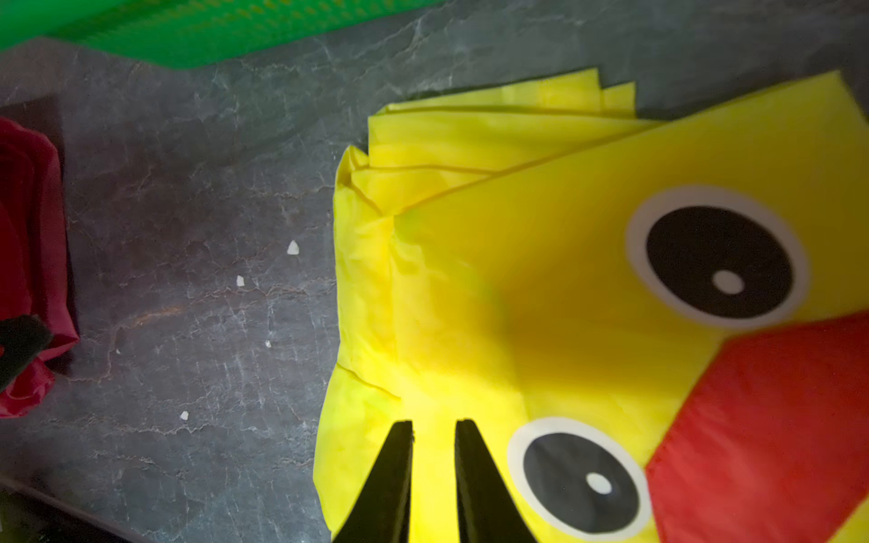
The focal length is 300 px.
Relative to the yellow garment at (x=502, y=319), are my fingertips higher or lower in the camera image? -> lower
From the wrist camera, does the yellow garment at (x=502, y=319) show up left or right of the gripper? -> right
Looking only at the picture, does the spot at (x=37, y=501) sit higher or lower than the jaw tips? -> lower
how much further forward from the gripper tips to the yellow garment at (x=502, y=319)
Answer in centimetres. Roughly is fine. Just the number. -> 5
